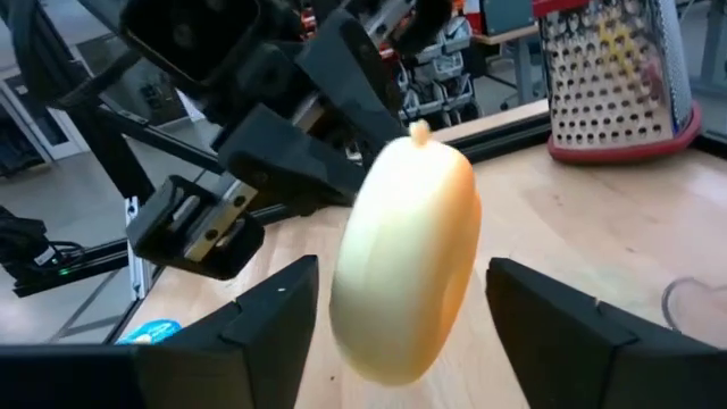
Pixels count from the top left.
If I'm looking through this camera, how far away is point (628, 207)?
37.6 centimeters.
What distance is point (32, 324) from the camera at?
226.7 centimeters.
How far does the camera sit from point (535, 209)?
41.9 centimeters.
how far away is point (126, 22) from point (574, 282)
34.7 centimeters.
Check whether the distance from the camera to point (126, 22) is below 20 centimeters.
Yes.
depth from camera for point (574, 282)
31.5 centimeters.
